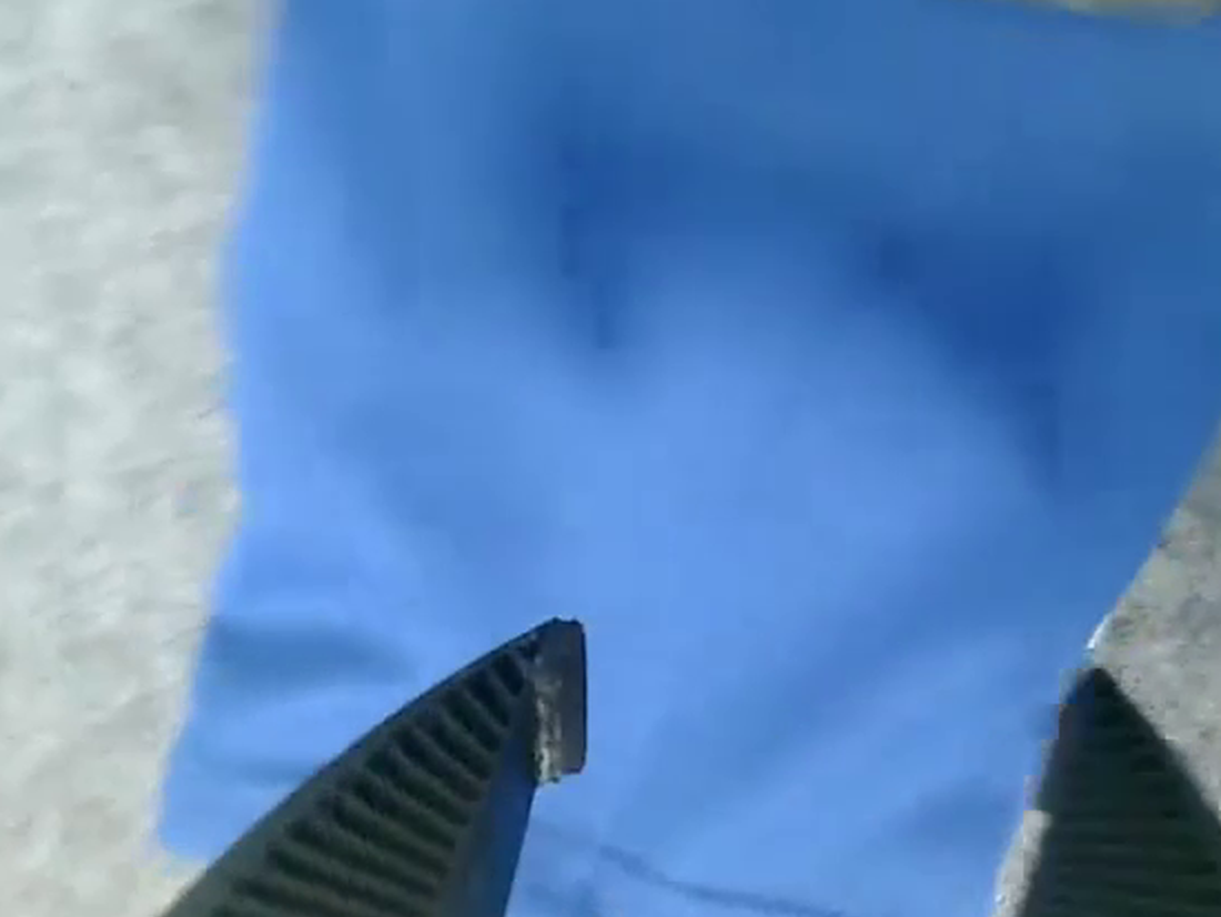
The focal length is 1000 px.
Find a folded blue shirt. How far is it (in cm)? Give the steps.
Location: (767, 358)
Endpoints: (233, 409), (1154, 539)
Size in the image = sqrt((1154 - 233)^2 + (539 - 409)^2) = 930 px
True size: about 16.7 cm
Depth = focal length * true size / size in the image = 1000 * 16.7 / 930 = 18.0 cm
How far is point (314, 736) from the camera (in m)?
0.208
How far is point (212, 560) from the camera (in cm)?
20.1
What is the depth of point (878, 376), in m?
0.169
